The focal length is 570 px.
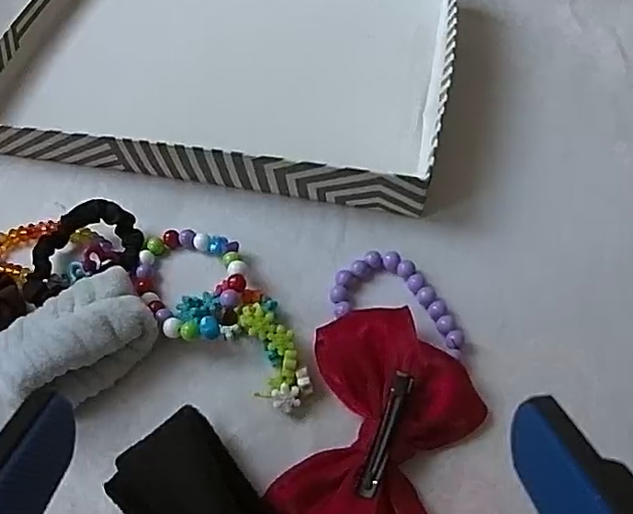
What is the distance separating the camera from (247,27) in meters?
0.402

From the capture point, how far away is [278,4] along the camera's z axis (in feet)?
1.358

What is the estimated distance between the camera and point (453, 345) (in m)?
0.259

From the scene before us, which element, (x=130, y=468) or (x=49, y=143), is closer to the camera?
(x=130, y=468)

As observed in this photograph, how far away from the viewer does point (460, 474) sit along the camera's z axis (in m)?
0.229

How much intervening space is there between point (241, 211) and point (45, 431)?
22.0cm

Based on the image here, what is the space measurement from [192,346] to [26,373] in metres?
0.082

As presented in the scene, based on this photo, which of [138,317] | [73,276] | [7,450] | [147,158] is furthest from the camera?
[147,158]

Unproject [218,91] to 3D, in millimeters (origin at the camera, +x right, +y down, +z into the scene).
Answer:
(-65, -111, 363)

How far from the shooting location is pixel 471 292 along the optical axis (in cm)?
27.8

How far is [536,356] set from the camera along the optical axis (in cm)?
25.8

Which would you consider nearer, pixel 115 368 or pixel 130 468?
pixel 130 468

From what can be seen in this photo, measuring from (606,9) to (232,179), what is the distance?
357mm

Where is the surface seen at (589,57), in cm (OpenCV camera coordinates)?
(21.3, -15.2, 38.0)

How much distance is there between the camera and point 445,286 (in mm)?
280

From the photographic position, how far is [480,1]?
1.354 feet

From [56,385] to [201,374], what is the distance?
0.069 metres

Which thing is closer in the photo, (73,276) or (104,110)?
(73,276)

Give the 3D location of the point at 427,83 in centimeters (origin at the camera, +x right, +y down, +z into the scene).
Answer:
(7.4, -11.4, 35.6)

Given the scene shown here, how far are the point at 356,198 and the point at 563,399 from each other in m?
0.149

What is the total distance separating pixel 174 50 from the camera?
1.283 ft

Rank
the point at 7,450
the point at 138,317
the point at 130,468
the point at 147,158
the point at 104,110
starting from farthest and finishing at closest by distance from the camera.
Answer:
the point at 104,110
the point at 147,158
the point at 138,317
the point at 130,468
the point at 7,450

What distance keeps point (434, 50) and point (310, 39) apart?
89 mm
